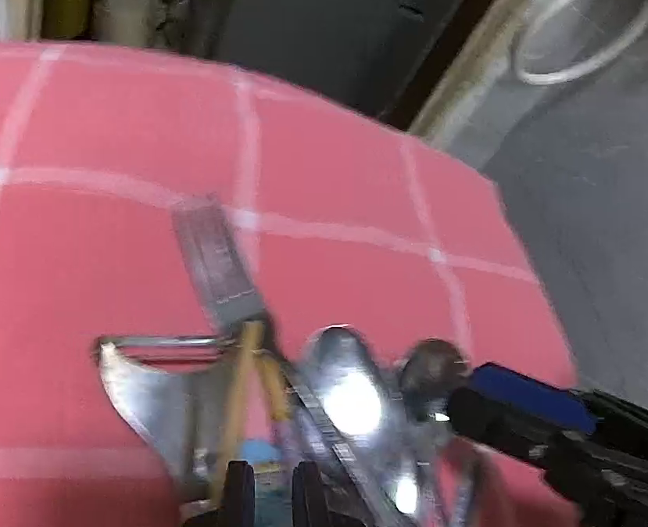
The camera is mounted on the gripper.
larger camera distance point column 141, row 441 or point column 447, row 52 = Point column 447, row 52.
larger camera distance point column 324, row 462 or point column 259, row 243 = Point column 259, row 243.
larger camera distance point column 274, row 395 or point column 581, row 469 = Point column 274, row 395.
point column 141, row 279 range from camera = 163 mm.
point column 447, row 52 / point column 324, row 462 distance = 807 mm.
